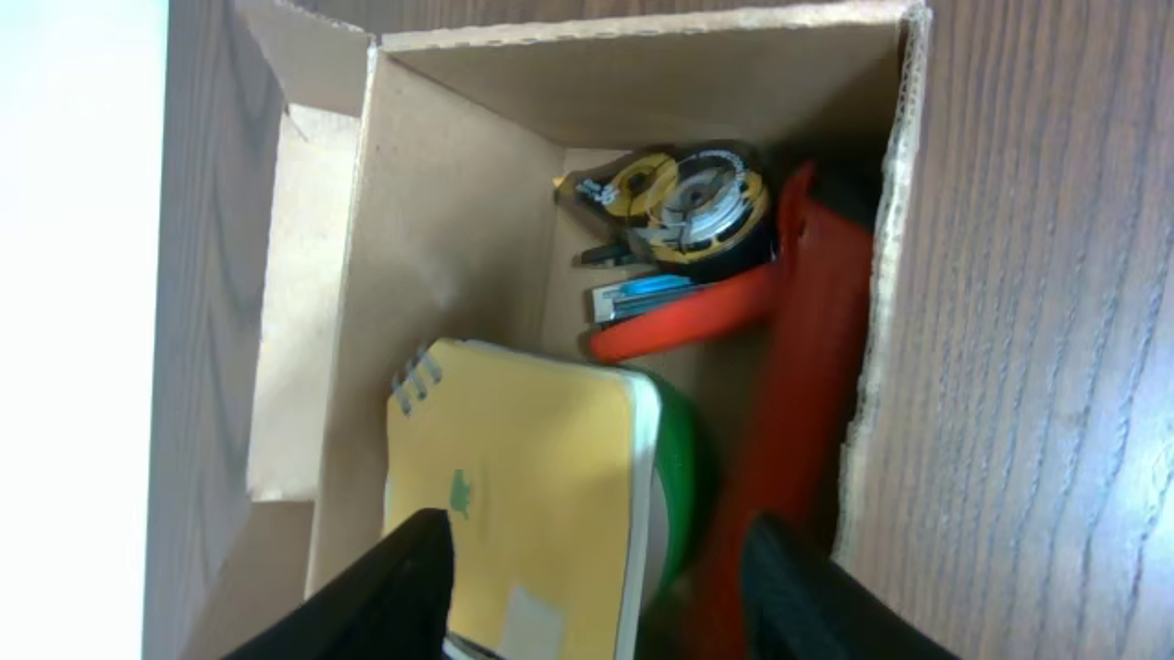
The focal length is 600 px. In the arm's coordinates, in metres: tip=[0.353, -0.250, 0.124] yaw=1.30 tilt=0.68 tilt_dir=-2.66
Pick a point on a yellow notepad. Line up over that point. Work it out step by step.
Yellow notepad: at (520, 429)
Going straight down, the gripper lands at: (769, 436)
Gap right in the image ≈ -0.037 m
Gap up in the image ≈ 0.011 m
Image right, in the arm's axes = (cos(yaw), sin(yaw)) = (cos(1.30), sin(1.30)) = (0.267, 0.964)
Image up, in the arm's axes = (-sin(yaw), cos(yaw)) = (-0.964, 0.267)
Move = gap right × image right + gap up × image up = -0.037 × (0.267, 0.964) + 0.011 × (-0.964, 0.267) = (-0.020, -0.033) m
New position = tip + move = (0.353, -0.250) + (-0.020, -0.033) = (0.333, -0.283) m
Distance to move = √((-0.020)² + (-0.033)²) = 0.039 m
Lined up before the move (within 0.02 m)? 0.039 ≥ 0.02, so no
